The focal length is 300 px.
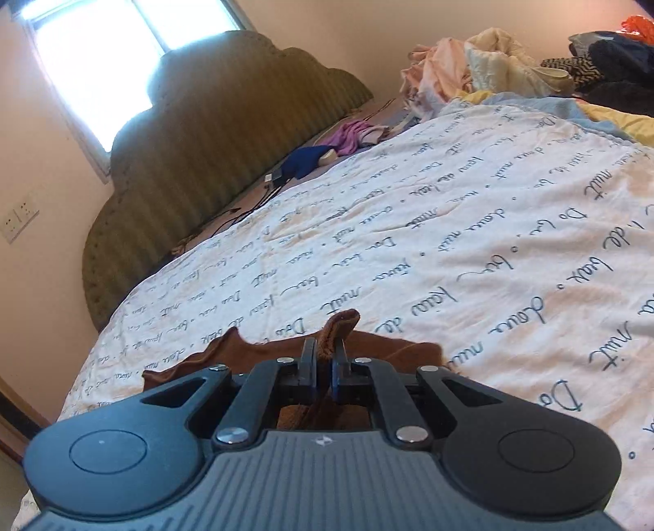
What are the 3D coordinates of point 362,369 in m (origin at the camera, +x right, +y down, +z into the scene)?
(0.013, 0.030, 0.094)

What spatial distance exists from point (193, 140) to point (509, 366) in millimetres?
1288

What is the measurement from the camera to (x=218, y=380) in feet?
0.26

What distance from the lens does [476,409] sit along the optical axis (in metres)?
0.06

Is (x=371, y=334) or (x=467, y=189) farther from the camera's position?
(x=467, y=189)

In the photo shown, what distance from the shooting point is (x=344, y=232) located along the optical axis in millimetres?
420

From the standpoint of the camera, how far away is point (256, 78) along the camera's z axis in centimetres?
127.8

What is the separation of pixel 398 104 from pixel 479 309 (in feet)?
4.82

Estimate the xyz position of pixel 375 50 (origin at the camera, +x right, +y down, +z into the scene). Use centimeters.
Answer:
(37.4, -156.2, 168.9)

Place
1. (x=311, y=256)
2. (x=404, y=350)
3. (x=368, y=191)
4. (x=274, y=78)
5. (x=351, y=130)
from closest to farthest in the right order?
(x=404, y=350)
(x=311, y=256)
(x=368, y=191)
(x=351, y=130)
(x=274, y=78)

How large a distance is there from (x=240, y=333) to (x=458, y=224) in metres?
0.28

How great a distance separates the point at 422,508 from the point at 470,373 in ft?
0.54

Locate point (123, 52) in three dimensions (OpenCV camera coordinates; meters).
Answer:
(-0.883, -0.989, 0.866)

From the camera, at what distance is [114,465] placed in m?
0.04

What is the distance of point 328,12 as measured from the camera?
5.274ft

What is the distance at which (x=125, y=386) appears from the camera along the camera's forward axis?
1.219 feet

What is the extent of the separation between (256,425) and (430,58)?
103.7cm

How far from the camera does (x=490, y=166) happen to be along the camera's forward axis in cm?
34.2

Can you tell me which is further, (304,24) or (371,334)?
(304,24)

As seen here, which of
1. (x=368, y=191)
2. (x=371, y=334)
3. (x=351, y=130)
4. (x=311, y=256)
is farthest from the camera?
(x=351, y=130)

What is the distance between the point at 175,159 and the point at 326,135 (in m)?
0.76

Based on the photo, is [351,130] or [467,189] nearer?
[467,189]

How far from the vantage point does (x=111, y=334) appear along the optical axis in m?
0.54
